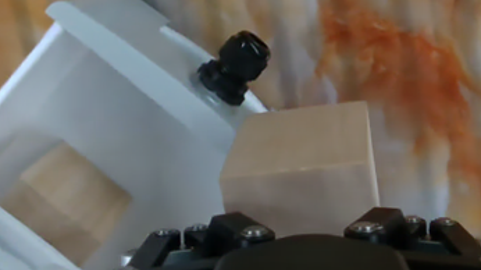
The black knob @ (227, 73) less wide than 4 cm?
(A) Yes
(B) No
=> (A)
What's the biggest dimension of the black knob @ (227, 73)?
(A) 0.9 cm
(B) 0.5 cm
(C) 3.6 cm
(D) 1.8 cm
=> (C)
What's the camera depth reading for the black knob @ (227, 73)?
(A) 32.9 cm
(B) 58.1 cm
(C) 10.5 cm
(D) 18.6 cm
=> (A)
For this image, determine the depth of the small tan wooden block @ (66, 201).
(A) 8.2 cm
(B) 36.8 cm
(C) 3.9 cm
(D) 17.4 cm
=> (B)
